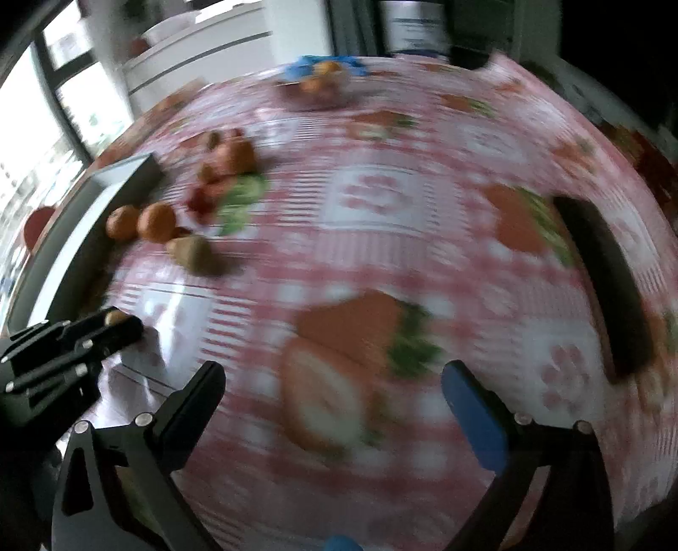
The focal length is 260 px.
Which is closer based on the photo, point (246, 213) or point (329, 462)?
point (329, 462)

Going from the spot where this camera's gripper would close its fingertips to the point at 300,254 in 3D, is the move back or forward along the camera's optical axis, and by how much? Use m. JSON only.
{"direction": "forward", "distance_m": 0.031}

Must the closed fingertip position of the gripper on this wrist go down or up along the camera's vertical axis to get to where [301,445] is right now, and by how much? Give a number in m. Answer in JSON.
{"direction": "down", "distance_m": 0.035}

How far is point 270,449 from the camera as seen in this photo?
0.345 feet

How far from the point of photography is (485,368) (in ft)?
0.368

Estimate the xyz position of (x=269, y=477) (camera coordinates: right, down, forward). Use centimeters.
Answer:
(-3.0, 8.9, 9.8)

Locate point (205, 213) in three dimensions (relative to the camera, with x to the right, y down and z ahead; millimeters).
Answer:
(-108, -65, 196)

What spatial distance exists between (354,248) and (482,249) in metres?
0.084

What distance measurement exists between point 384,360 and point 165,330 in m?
0.138

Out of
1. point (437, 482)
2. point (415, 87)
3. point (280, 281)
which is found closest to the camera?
point (437, 482)

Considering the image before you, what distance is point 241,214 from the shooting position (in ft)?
0.615

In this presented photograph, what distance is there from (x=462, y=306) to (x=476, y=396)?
0.206 feet

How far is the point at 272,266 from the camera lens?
0.158 meters

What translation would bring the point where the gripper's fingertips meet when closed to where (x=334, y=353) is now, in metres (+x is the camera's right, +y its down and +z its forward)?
(0.000, -0.005, -0.003)

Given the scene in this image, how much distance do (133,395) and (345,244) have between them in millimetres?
173

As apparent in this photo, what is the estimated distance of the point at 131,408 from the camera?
11.9 centimetres

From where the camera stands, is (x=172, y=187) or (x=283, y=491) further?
(x=172, y=187)

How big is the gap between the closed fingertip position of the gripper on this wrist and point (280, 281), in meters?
0.057

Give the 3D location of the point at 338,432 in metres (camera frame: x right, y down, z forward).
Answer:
(0.003, 0.065, 0.106)

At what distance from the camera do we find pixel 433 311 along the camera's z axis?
13.1cm

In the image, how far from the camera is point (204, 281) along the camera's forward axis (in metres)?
0.160

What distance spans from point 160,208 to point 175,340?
0.106 m

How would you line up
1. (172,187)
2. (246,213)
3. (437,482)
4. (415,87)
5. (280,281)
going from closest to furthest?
(437,482)
(280,281)
(246,213)
(172,187)
(415,87)

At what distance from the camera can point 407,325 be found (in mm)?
129

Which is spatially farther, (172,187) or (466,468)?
(172,187)

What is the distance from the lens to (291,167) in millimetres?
211

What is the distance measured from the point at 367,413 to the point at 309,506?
55 millimetres
